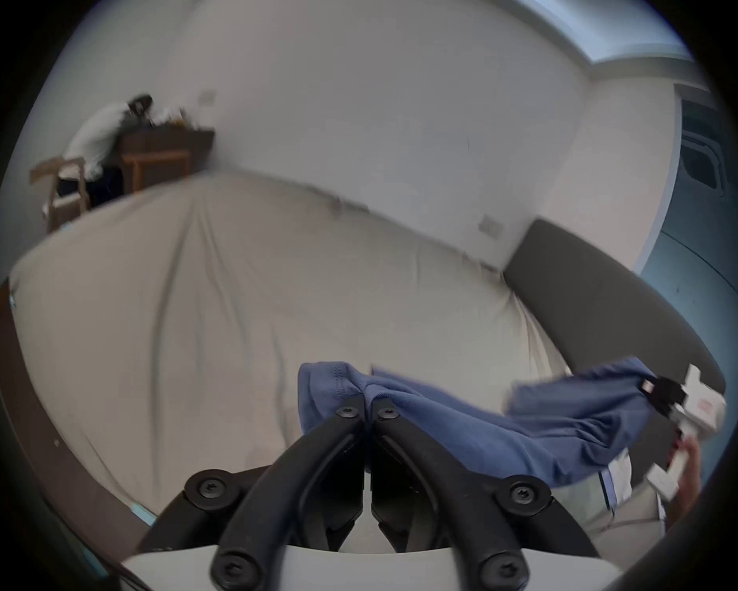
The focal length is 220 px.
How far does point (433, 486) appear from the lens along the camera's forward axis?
4.5cm

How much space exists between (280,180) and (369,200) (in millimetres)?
588

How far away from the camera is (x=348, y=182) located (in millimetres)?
1251

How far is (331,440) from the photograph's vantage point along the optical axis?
6.8 cm

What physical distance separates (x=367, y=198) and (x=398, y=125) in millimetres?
489

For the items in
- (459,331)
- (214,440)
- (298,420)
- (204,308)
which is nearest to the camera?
(214,440)

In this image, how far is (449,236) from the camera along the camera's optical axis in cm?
136.8

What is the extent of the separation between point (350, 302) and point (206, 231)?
0.460 meters

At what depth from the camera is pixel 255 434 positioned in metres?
0.222

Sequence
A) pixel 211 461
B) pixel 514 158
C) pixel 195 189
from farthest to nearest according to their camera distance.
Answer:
pixel 514 158, pixel 195 189, pixel 211 461

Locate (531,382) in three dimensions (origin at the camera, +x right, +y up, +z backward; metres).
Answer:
(0.475, -0.253, -0.516)

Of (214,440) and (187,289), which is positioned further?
(187,289)

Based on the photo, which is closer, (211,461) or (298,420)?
(211,461)

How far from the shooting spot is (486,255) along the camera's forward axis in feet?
4.604

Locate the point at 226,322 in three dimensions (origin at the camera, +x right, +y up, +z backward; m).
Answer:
(-0.242, -0.045, -0.334)

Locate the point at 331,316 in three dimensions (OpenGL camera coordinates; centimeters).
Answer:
(-7.7, -4.3, -45.3)

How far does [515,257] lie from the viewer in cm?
130.6

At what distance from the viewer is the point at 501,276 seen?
4.512 ft

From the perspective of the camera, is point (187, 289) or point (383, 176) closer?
point (187, 289)

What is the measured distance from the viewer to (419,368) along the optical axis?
1.395ft

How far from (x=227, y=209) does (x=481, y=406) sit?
95.1cm

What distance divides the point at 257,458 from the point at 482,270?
4.600 feet

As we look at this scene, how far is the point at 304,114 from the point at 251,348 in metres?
1.387
